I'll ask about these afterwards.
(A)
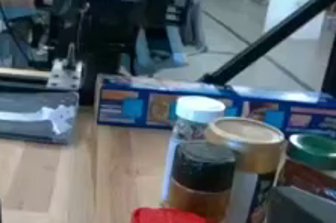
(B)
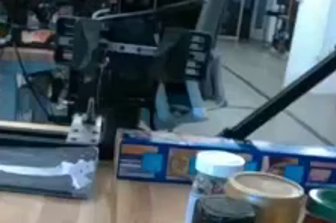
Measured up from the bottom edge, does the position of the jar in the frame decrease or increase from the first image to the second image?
decrease
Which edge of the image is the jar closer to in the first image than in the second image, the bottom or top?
top
